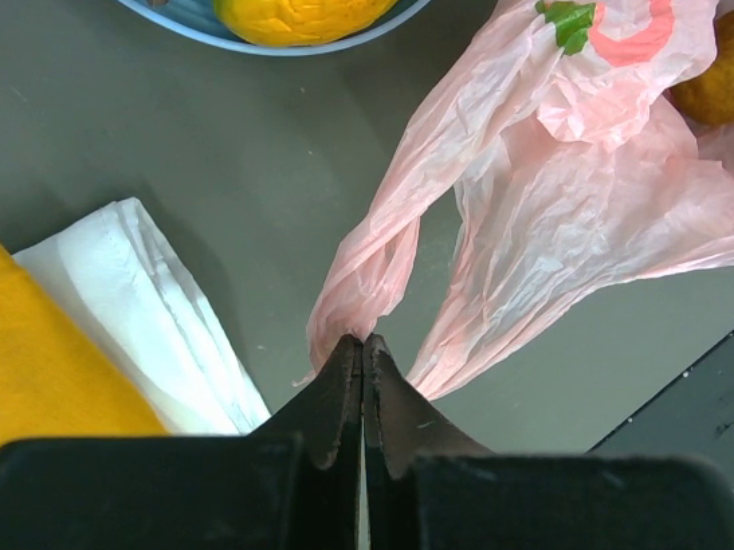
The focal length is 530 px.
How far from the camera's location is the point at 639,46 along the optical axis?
0.176m

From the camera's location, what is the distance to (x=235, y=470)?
3.3 cm

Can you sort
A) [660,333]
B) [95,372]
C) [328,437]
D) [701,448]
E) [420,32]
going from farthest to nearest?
[701,448] → [660,333] → [420,32] → [95,372] → [328,437]

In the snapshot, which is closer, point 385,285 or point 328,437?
point 328,437

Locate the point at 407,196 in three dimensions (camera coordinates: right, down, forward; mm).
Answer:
(10, -19, 129)

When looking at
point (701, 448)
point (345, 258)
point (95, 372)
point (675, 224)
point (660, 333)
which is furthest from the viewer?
point (701, 448)

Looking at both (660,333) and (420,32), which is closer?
(420,32)

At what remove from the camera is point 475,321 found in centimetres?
17.8

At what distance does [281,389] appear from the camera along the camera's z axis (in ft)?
0.852

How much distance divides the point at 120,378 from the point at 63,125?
10.4cm

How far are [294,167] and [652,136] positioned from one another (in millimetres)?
167

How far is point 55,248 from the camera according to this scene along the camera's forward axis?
19.5 cm

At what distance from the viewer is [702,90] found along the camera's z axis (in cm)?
27.4

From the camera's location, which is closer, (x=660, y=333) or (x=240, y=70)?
(x=240, y=70)

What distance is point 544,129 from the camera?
20.4 cm

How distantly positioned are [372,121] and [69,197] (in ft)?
0.451

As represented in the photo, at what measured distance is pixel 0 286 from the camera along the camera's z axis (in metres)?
0.171

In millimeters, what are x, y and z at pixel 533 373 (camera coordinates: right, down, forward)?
(100, 59, 315)

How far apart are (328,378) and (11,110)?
18.0cm

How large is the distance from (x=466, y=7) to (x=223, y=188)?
14.8 cm

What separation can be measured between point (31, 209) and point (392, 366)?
0.567 ft

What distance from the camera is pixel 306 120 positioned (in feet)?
0.790

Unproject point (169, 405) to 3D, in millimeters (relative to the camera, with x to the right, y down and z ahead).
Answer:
(-79, 52, 207)
